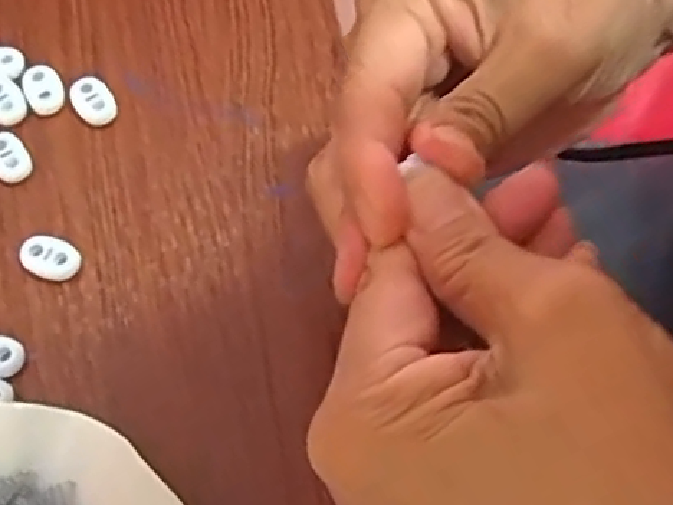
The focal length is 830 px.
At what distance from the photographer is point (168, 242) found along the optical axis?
31.1cm

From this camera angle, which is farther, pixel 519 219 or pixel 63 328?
pixel 63 328

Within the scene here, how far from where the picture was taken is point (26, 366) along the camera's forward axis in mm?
284

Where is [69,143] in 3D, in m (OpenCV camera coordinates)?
(-0.108, -0.044, 0.330)

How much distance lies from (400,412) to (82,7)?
0.270 meters

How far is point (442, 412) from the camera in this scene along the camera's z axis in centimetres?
16.6

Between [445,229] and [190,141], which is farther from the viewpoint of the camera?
[190,141]

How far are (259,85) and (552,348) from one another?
0.215 meters

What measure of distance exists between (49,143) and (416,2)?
6.60 inches

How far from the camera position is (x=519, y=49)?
0.744 ft

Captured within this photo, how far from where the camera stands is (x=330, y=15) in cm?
36.0

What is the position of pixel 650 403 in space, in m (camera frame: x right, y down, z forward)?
(0.057, 0.028, 0.156)

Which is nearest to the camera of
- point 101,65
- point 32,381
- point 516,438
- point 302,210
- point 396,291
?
point 516,438

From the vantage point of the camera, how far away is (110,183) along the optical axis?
1.056 ft

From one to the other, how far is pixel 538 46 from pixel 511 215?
4.8 cm

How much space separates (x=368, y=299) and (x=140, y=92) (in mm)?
187

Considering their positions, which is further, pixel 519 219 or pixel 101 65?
pixel 101 65

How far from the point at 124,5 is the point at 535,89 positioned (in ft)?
0.688

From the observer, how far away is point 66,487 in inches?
9.88

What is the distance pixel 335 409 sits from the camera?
174mm

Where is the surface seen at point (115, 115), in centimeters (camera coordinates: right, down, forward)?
(-8.9, -5.5, 33.3)

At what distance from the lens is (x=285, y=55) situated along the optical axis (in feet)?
1.149

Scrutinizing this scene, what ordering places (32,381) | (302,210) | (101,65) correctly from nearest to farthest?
(32,381), (302,210), (101,65)
